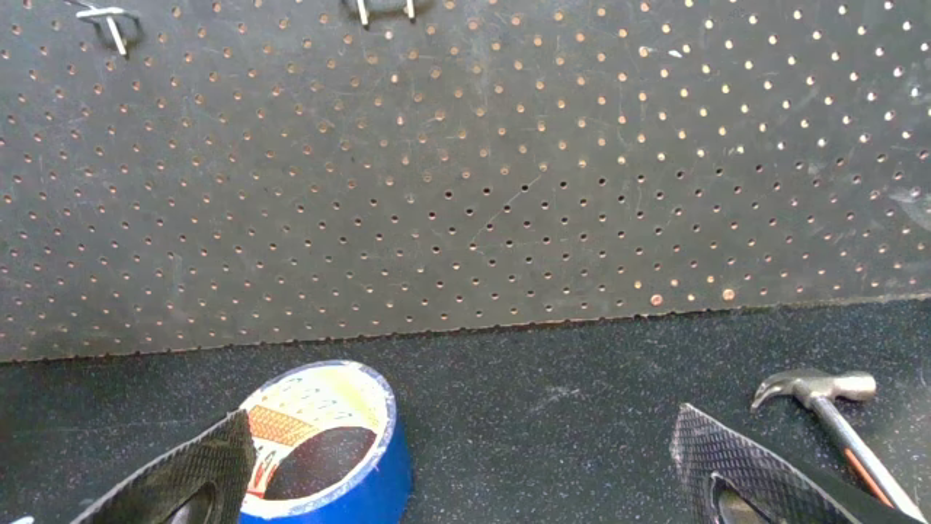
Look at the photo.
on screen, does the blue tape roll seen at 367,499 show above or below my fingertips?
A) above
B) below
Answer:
B) below
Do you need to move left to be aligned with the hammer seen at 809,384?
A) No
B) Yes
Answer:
A) No
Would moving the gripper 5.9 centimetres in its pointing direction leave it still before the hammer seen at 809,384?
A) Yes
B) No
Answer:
A) Yes
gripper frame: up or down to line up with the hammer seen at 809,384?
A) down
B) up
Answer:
A) down
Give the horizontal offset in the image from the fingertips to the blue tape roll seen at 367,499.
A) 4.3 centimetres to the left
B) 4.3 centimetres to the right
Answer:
A) 4.3 centimetres to the left
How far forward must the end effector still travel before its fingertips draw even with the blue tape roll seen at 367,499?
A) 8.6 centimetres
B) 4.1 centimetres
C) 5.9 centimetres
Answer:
C) 5.9 centimetres
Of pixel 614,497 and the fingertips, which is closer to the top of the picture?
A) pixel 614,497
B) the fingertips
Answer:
B) the fingertips
